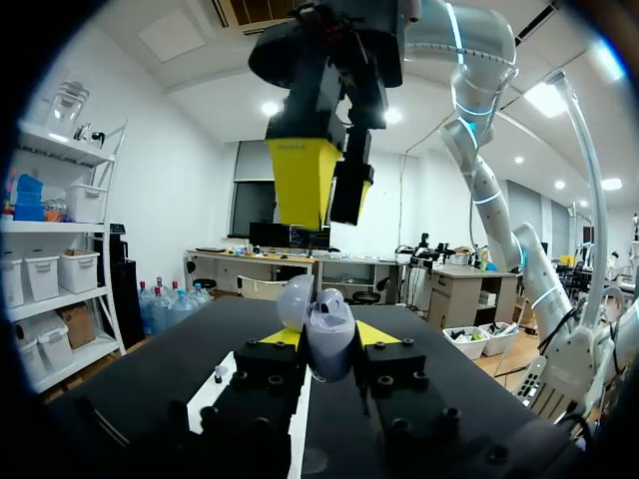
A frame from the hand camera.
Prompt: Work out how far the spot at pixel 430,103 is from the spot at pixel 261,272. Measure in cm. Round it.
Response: 305 cm

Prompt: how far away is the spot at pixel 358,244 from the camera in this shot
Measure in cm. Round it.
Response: 298 cm

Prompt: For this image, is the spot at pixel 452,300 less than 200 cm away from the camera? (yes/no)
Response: yes

